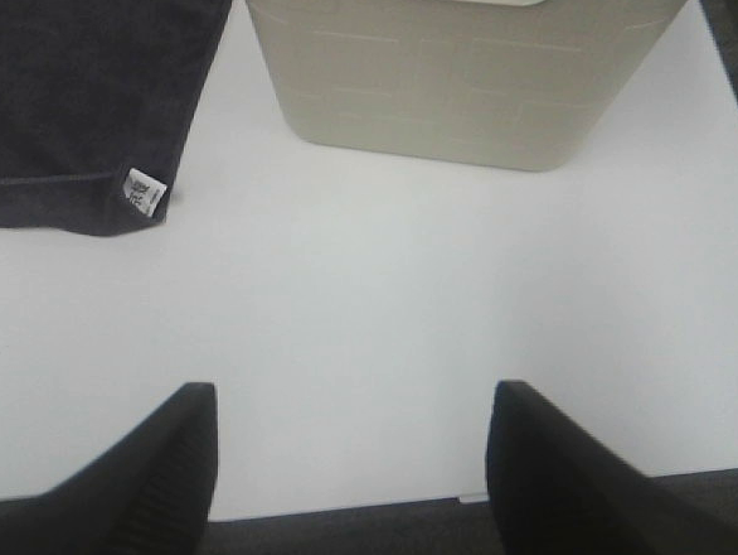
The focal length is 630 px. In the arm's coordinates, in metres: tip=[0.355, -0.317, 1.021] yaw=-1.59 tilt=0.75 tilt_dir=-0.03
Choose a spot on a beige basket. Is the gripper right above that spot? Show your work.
Beige basket: at (486, 73)
Where the gripper would land: (337, 491)
Error right in the image ≈ 0.080 m
Error up in the image ≈ 0.209 m
Image right, in the arm's axes = (cos(yaw), sin(yaw)) = (cos(-1.59), sin(-1.59)) = (-0.019, -1.000)
Image up, in the arm's axes = (-sin(yaw), cos(yaw)) = (1.000, -0.019)
Move = error right * image right + error up * image up = 0.080 * (-0.019, -1.000) + 0.209 * (1.000, -0.019) = (0.207, -0.084) m
Target = tip + move = (0.355, -0.317) + (0.207, -0.084) = (0.562, -0.401) m
Distance to move = sqrt(0.207^2 + (-0.084)^2) = 0.223 m
Lined up (within 0.02 m)? 0.223 >= 0.02, so no
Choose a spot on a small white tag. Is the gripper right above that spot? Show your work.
Small white tag: at (145, 191)
Where the gripper would land: (337, 491)
Error right in the image ≈ -0.131 m
Error up in the image ≈ 0.192 m
Image right, in the arm's axes = (cos(yaw), sin(yaw)) = (cos(-1.59), sin(-1.59)) = (-0.019, -1.000)
Image up, in the arm's axes = (-sin(yaw), cos(yaw)) = (1.000, -0.019)
Move = error right * image right + error up * image up = -0.131 * (-0.019, -1.000) + 0.192 * (1.000, -0.019) = (0.194, 0.127) m
Target = tip + move = (0.355, -0.317) + (0.194, 0.127) = (0.549, -0.190) m
Distance to move = sqrt(0.194^2 + 0.127^2) = 0.232 m
Lined up (within 0.02 m)? 0.232 >= 0.02, so no
